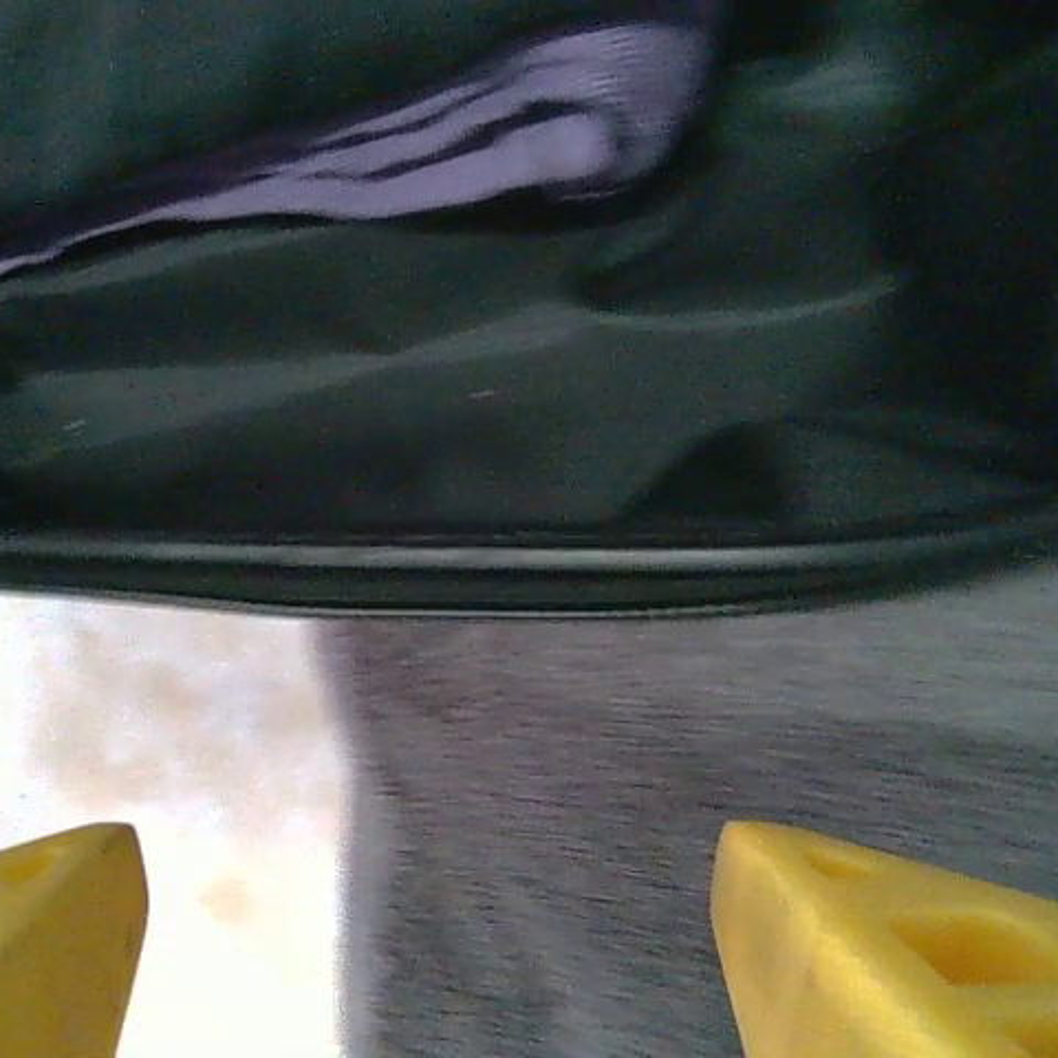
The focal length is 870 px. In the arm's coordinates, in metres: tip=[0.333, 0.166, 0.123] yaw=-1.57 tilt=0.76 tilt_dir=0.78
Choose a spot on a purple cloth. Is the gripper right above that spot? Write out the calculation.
Purple cloth: pixel (567, 115)
Spot straight below the gripper: (715, 726)
Error right in the image ≈ -0.005 m
Error up in the image ≈ 0.108 m
Image right, in the arm's axes = (cos(yaw), sin(yaw)) = (cos(-1.57), sin(-1.57)) = (0.001, -1.000)
Image up, in the arm's axes = (-sin(yaw), cos(yaw)) = (1.000, 0.001)
Move = error right · image right + error up · image up = -0.005 · (0.001, -1.000) + 0.108 · (1.000, 0.001) = (0.108, 0.005) m
New position = tip + move = (0.333, 0.166) + (0.108, 0.005) = (0.441, 0.171) m
Length of the move = √(0.108² + 0.005²) = 0.108 m
Lined up (within 0.02 m)? 0.108 ≥ 0.02, so no
